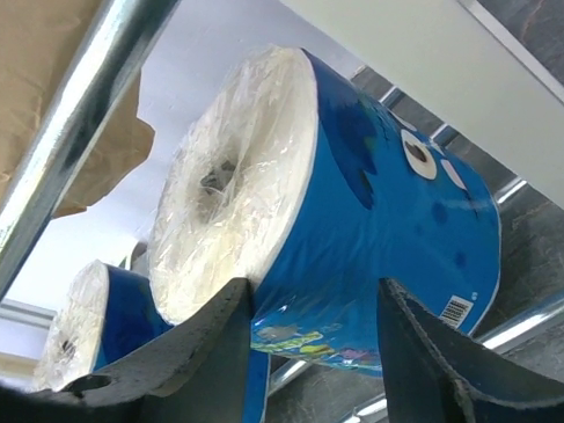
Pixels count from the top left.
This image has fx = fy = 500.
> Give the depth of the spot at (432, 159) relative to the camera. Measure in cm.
Its depth is about 18.2 centimetres.
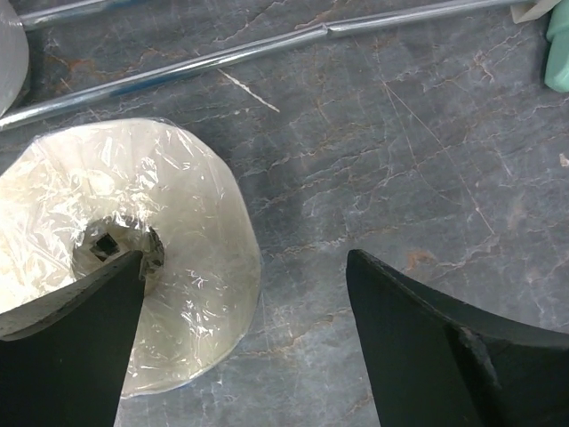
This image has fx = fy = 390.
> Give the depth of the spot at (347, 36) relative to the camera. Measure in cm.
Its depth is about 26.4 centimetres.
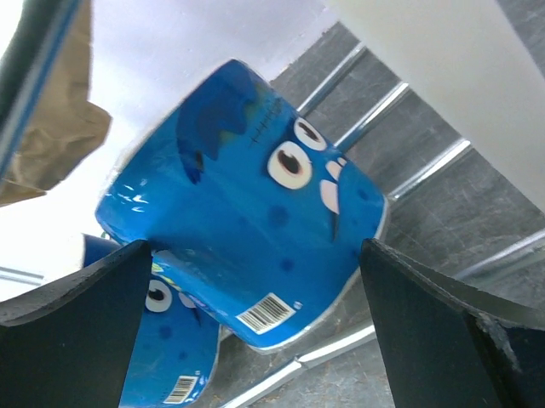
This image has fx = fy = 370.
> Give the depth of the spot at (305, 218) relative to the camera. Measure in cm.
Its depth is about 15.4 centimetres.
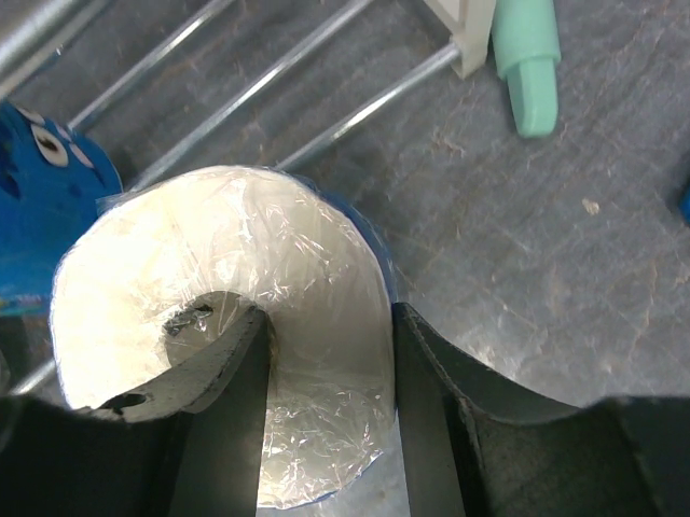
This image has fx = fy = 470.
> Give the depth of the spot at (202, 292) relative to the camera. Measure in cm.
Its depth is about 13.7 centimetres.
